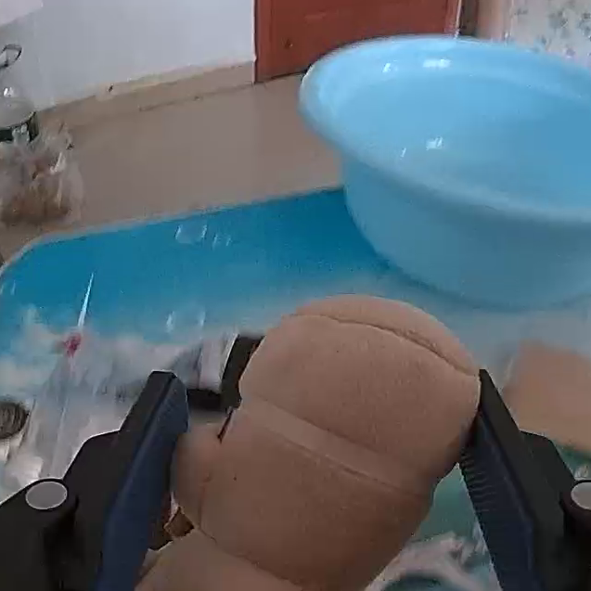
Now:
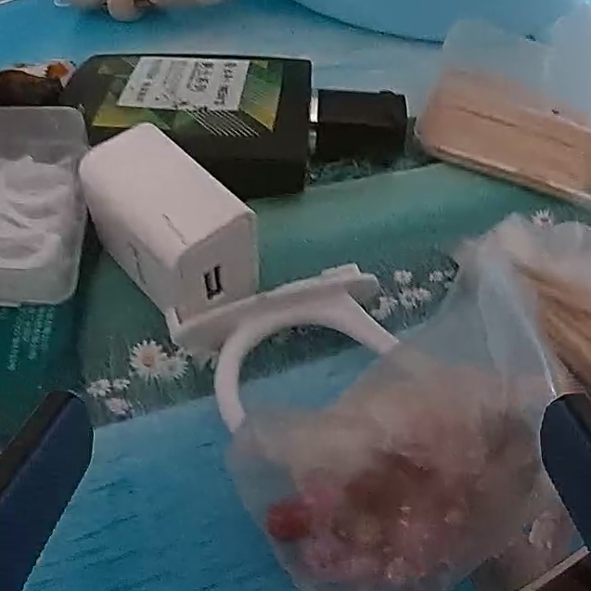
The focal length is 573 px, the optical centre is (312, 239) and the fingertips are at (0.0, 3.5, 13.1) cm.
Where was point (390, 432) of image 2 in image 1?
out of view
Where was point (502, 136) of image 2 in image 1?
[557, 412]
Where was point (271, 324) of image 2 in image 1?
[395, 576]
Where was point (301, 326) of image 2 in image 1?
[415, 576]
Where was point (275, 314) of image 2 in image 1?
[397, 569]
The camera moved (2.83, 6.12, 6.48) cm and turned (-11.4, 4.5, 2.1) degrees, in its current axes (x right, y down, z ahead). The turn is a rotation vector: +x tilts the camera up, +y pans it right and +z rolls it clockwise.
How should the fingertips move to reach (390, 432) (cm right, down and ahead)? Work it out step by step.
In image 1: out of view, so can't triangulate
Depth by eye: about 11.9 cm
Right of the camera: about 1.7 cm
Down from the camera: about 4.2 cm
From the fingertips = (right, down, depth) - fingertips = (1.7, 4.2, 11.9) - (0.0, 3.5, 13.1) = (1.7, 0.7, -1.2) cm
Between the fingers? yes
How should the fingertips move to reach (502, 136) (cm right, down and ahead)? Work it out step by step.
In image 1: (557, 412)
Lens distortion: too large to triangulate
Depth by eye: about 18.6 cm
Right of the camera: about 6.5 cm
Down from the camera: about -3.5 cm
From the fingertips = (right, down, depth) - fingertips = (6.5, -3.5, 18.6) - (0.0, 3.5, 13.1) = (6.5, -7.0, 5.5) cm
Between the fingers? no
